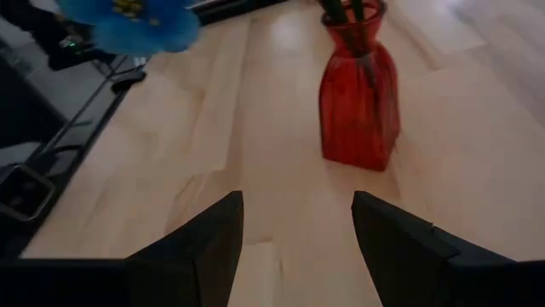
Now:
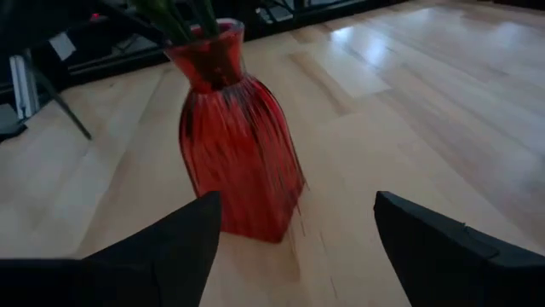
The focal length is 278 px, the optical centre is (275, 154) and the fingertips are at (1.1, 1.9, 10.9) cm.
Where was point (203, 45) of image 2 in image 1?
[353, 26]
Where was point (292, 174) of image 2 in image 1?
[395, 121]
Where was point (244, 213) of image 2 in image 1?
[359, 149]
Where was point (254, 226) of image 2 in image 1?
[364, 160]
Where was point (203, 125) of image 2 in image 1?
[339, 82]
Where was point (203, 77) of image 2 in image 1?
[346, 47]
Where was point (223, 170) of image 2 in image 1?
[347, 118]
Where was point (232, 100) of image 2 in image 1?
[366, 65]
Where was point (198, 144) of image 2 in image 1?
[333, 97]
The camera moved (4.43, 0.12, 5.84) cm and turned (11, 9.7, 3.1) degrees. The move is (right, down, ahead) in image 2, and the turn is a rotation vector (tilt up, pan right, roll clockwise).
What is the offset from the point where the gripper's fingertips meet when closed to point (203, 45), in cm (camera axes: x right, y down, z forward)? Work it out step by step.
Match in image 1: (353, 26)
Lens distortion: small
With the camera's turn undone = (353, 26) rotated by (-11, -9.7, -3.1) degrees = (296, 86)
Disparity in x = 296 − 203 = 93 px
Pixels from centre = 296 − 275 = 21 px
Depth = (focal length × move right − pixels from centre × move ahead) / disparity = (278 × 4.43 − 21 × 5.84) / 93 = (1231.54 − 122.64) / 93 = 1108.9 / 93 = 11.9 cm
Right of the camera = (x − centre x) × depth / focal length = (203 − 275) × 11.9 / 278 = -3.1 cm
Down from the camera = (y − centre y) × depth / focal length = (45 − 154) × 11.9 / 278 = -4.7 cm
Offset = (right, down, depth) − fingertips = (-3.1, -4.7, 11.9) − (1.1, 1.9, 10.9) = (-4.2, -6.6, 1.0) cm
Would closing now pinch that exact spot? no
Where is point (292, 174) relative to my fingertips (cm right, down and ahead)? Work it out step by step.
Match in image 1: (395, 121)
Lens distortion: small
With the camera's turn undone = (395, 121) rotated by (-11, -9.7, -3.1) degrees = (341, 170)
Disparity in x = 341 − 292 = 49 px
Pixels from centre = 341 − 275 = 66 px
Depth = (focal length × move right − pixels from centre × move ahead) / disparity = (278 × 4.43 − 66 × 5.84) / 49 = (1231.54 − 385.44) / 49 = 846.1 / 49 = 17.3 cm
Right of the camera = (x − centre x) × depth / focal length = (292 − 275) × 17.3 / 278 = 1.1 cm
Down from the camera = (y − centre y) × depth / focal length = (174 − 154) × 17.3 / 278 = 1.2 cm
Offset = (right, down, depth) − fingertips = (1.1, 1.2, 17.3) − (1.1, 1.9, 10.9) = (0.0, -0.7, 6.4) cm
Would closing now pinch that exact spot? no
